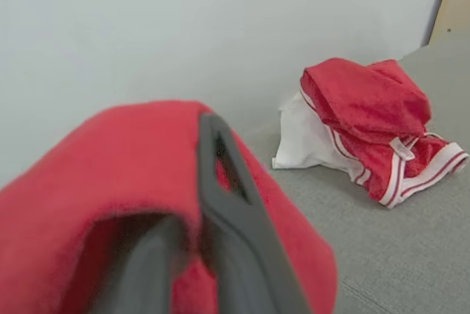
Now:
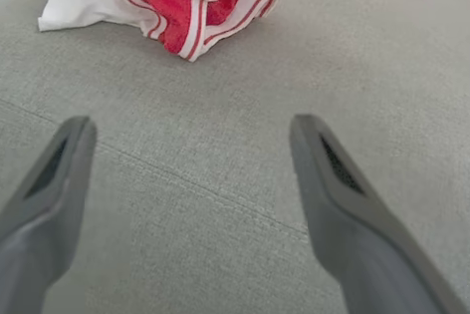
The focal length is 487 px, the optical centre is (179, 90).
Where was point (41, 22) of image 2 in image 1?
[274, 162]
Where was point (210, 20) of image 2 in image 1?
[407, 174]
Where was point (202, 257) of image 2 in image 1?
out of view
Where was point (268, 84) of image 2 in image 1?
[454, 236]
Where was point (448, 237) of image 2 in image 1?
out of view
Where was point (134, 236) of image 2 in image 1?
out of view
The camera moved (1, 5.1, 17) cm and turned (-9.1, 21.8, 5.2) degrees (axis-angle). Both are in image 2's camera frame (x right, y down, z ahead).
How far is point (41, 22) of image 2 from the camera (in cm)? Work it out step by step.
In image 1: (274, 162)
Lens distortion: small
With the camera's turn undone = (274, 162) rotated by (9.1, -21.8, -5.2) degrees = (89, 83)
Shift in y = 83 - 22 = 61 px
Pixels from centre = 83 - 90 = -7 px
Depth = (focal length * move down - pixels from centre * move ahead) / shift = (487 * 5.1 - (-7) * 17) / 61 = (2483.7 - (-119)) / 61 = 2602.7 / 61 = 42.7 cm
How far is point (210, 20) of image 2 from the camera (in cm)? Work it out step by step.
In image 1: (407, 174)
Lens distortion: small
With the camera's turn undone = (407, 174) rotated by (9.1, -21.8, -5.2) degrees = (208, 80)
Shift in y = 80 - 20 = 60 px
Pixels from centre = 80 - 90 = -10 px
Depth = (focal length * move down - pixels from centre * move ahead) / shift = (487 * 5.1 - (-10) * 17) / 60 = (2483.7 - (-170)) / 60 = 2653.7 / 60 = 44.2 cm
